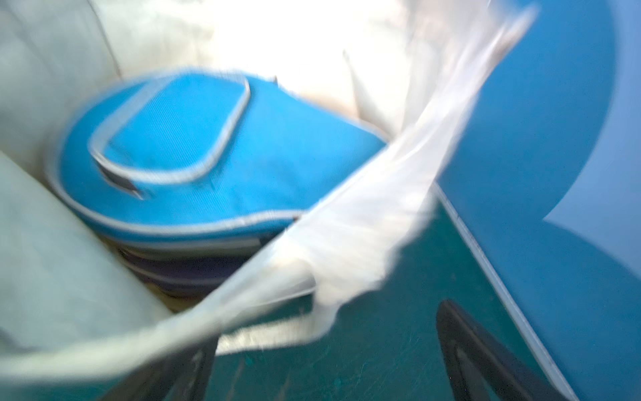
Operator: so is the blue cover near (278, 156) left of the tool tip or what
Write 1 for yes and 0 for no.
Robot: 1
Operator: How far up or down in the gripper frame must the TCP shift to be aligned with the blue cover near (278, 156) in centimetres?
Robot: 2.7 up
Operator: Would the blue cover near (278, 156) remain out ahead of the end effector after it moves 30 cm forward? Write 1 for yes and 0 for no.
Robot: 0
